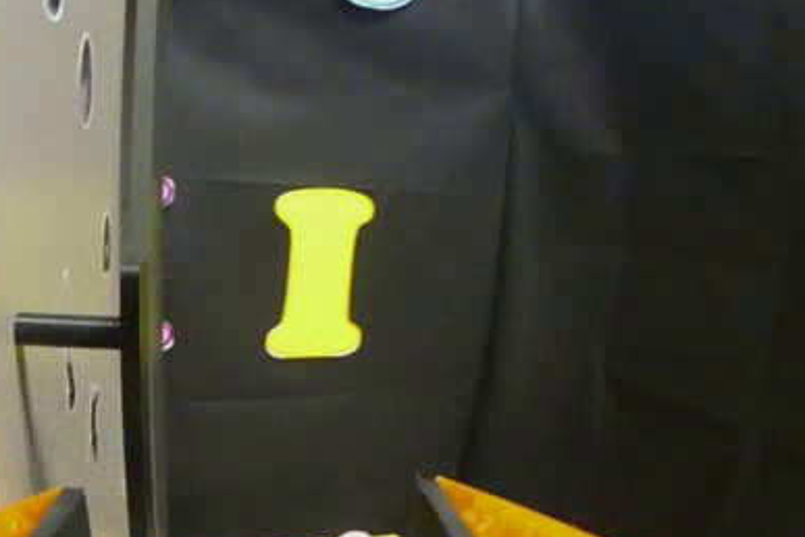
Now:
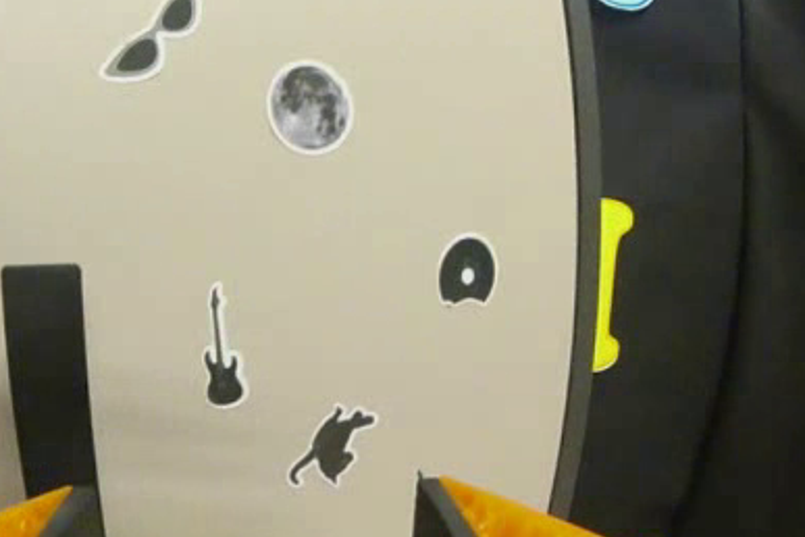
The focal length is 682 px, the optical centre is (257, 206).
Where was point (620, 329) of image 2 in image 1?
[361, 317]
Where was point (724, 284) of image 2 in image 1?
[479, 278]
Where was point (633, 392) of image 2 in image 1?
[380, 380]
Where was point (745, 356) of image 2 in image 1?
[503, 352]
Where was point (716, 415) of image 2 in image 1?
[476, 408]
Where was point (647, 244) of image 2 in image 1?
[393, 236]
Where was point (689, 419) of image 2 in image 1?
[444, 410]
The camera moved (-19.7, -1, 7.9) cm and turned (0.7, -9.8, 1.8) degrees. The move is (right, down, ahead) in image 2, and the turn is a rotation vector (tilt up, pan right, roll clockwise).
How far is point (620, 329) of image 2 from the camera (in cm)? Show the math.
Match in image 1: (361, 317)
Lens distortion: too large to triangulate
Depth by eye ~ 85.2 cm
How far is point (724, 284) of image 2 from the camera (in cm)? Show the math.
Match in image 1: (479, 278)
Lens distortion: too large to triangulate
Depth by eye ~ 85.5 cm
